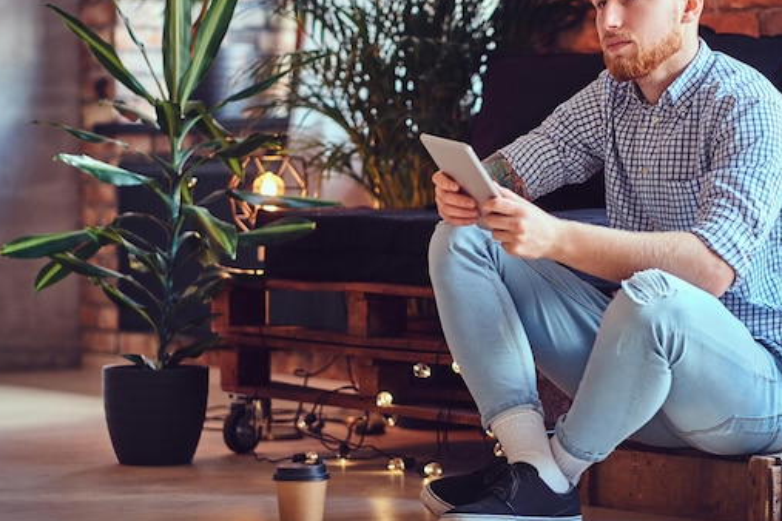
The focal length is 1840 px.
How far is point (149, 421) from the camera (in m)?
4.262
